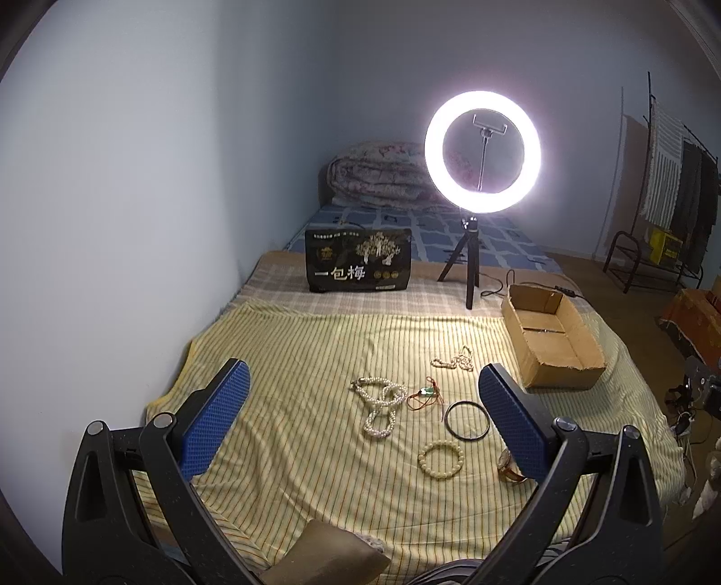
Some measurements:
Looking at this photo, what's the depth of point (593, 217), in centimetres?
159.8 cm
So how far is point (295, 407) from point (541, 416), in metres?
0.366 m
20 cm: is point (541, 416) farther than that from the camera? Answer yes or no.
no
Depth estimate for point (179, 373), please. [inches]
16.0 in
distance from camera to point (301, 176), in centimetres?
103.1 cm
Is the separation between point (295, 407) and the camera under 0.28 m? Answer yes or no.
no
